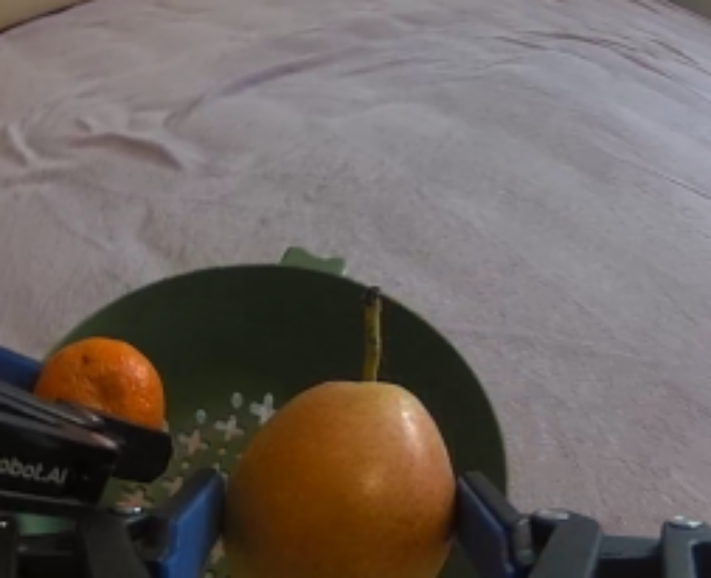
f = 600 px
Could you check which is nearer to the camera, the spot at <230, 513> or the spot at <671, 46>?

The spot at <230, 513>.

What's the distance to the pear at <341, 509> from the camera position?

115 mm.

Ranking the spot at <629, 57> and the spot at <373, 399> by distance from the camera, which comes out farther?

The spot at <629, 57>.

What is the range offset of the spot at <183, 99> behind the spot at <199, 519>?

488 mm.

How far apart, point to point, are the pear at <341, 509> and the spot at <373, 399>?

27 mm.

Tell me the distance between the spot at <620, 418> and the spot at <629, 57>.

735 mm.

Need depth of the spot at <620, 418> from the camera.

338 mm.

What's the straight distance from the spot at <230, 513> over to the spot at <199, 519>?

15 mm.

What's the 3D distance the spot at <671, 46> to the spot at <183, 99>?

883 mm.

